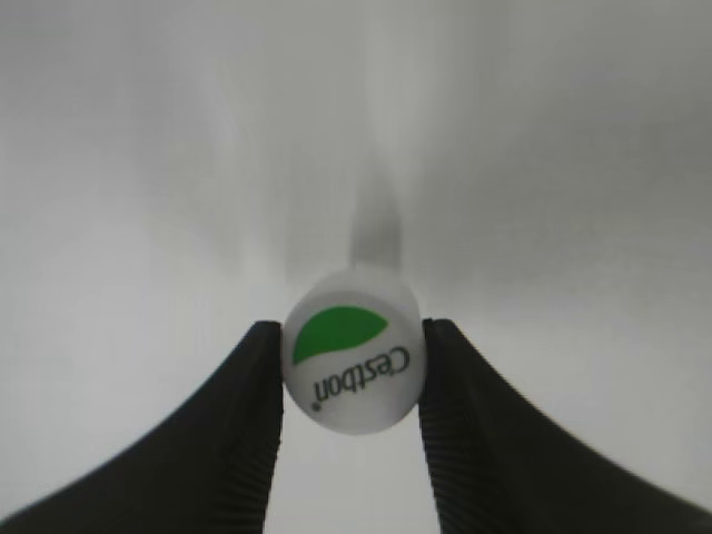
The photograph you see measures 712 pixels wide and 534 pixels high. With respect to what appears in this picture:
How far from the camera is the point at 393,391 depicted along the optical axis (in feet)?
0.351

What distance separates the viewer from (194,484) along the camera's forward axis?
0.064 meters

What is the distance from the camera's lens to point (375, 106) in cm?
13.3

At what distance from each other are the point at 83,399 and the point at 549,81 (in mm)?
163

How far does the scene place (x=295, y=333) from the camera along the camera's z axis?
11.1cm

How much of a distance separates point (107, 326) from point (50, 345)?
0.021 meters

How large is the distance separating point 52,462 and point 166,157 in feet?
0.378

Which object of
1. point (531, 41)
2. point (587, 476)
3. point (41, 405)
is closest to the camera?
point (587, 476)

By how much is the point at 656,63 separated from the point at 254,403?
0.113 m

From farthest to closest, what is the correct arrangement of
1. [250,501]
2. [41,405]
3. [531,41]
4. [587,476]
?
[41,405]
[531,41]
[250,501]
[587,476]

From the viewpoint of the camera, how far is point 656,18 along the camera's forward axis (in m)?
0.121

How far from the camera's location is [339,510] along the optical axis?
0.176m

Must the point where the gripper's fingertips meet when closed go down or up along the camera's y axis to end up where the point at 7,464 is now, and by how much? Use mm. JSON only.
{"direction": "down", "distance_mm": 48}

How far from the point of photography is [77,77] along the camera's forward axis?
0.140 metres

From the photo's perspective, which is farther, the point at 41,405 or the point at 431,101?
the point at 41,405

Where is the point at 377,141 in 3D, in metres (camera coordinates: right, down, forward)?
(0.005, -0.026, 0.136)

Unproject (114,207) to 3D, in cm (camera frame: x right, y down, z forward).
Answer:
(-6.7, -1.1, 15.0)

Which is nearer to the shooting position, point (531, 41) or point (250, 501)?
point (250, 501)

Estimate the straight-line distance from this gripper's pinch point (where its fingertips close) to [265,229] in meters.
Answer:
0.047

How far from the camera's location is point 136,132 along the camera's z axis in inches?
5.61

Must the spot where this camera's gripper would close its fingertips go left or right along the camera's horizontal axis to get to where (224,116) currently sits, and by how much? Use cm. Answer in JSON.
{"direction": "left", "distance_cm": 3.3}

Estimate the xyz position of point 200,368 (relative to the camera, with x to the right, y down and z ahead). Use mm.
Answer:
(-47, 37, 164)

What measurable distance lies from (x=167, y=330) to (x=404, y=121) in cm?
9.2

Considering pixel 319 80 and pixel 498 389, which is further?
pixel 319 80

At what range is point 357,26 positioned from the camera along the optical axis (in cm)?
12.8

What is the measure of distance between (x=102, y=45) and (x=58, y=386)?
0.105 meters

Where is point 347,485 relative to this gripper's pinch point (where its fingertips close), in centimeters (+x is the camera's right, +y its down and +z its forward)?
(-0.2, 5.0, 5.2)
